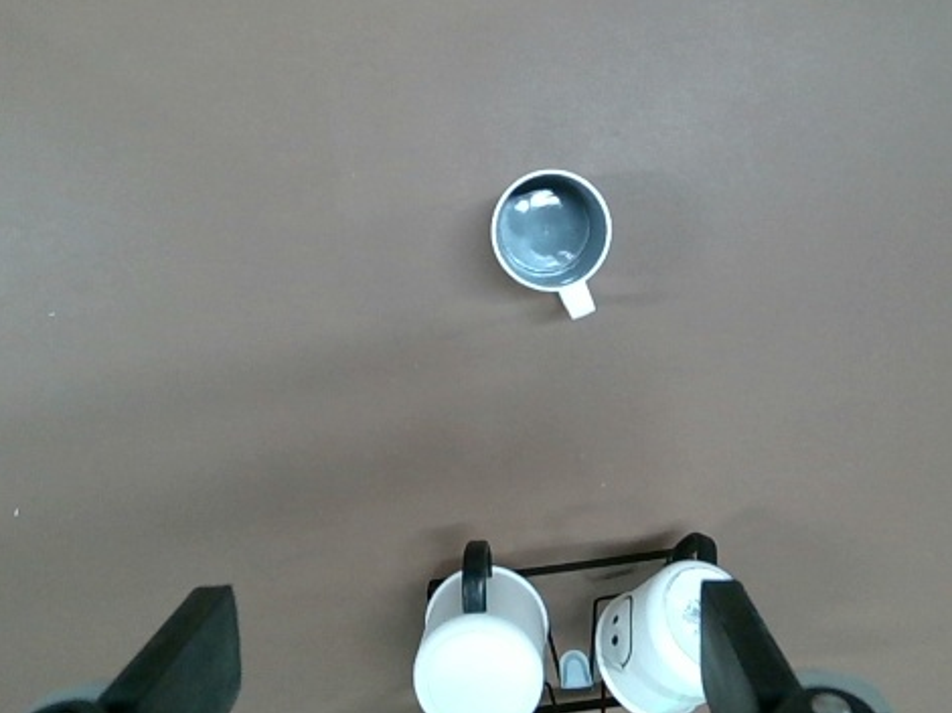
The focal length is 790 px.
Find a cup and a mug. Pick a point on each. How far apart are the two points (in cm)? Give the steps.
Cup: pixel (479, 667), depth ≈ 50.9 cm
Mug: pixel (649, 630), depth ≈ 50.7 cm
Offset across the image ≈ 11.3 cm
Depth offset = 50.9 - 50.7 = 0.2 cm
Distance = sqrt(offset across the image^2 + depth offset^2) = sqrt(11.3^2 + 0.2^2) = 11.3 cm
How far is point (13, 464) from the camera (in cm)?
65.0
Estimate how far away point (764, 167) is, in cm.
61.8
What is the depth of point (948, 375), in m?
0.64
